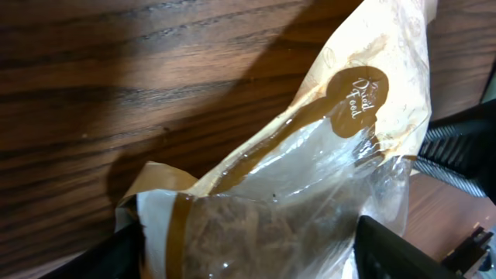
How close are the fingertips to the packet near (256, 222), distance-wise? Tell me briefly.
Measured from the fingertips, the packet near (256, 222) is 1.2 centimetres away.
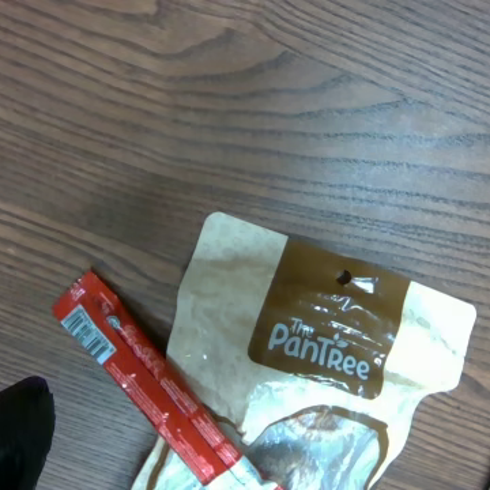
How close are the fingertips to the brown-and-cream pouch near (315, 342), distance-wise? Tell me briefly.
Measured from the fingertips, the brown-and-cream pouch near (315, 342) is 12.7 centimetres away.
